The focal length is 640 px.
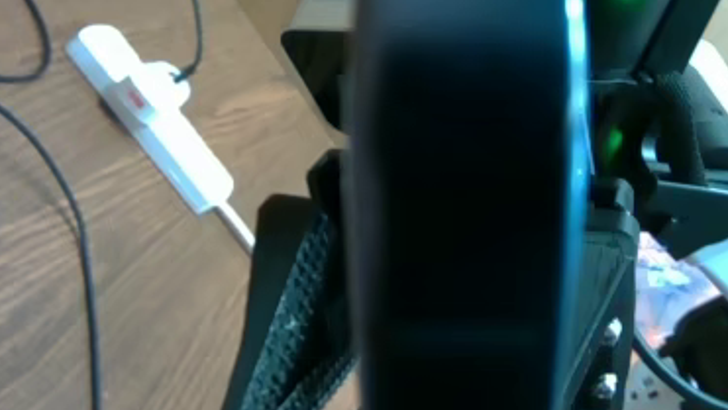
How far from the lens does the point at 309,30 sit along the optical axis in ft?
0.495

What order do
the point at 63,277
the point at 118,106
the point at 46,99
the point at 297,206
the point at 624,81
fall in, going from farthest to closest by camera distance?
the point at 118,106 → the point at 46,99 → the point at 63,277 → the point at 624,81 → the point at 297,206

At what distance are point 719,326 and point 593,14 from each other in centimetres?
30.9

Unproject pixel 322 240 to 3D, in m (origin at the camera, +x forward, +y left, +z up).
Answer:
(0.193, 0.011, -0.010)

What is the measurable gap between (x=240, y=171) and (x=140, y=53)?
0.557ft

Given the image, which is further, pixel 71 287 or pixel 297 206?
pixel 71 287

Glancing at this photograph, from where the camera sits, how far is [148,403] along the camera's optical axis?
0.531 meters

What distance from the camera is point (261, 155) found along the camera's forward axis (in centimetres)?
85.0

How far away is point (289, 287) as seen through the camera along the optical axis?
17.7 cm

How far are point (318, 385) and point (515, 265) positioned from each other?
157 mm

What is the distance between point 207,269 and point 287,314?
1.642 ft

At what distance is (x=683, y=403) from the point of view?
410 millimetres

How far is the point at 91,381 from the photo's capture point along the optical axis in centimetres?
50.0

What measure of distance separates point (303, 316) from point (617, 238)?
0.089m

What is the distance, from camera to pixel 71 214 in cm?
55.9

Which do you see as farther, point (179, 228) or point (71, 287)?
point (179, 228)

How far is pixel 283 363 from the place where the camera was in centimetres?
17.6

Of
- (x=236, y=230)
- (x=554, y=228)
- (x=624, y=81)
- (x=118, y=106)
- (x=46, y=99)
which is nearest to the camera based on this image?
(x=554, y=228)

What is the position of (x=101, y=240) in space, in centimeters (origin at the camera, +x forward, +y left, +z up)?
(57.1, 21.7, -2.9)

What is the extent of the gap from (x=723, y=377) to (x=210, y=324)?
17.43 inches

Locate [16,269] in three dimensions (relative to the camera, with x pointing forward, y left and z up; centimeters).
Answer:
(49.6, 24.6, -4.6)

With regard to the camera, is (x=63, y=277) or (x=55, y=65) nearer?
(x=63, y=277)

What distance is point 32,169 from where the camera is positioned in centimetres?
54.8
